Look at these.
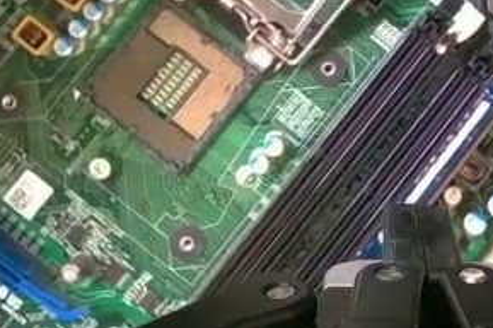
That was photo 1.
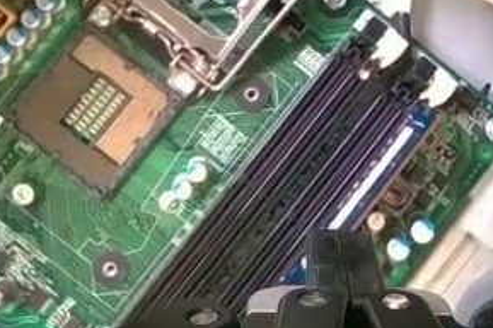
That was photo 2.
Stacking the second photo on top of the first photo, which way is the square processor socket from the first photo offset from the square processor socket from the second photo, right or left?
Right
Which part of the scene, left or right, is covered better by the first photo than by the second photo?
Left
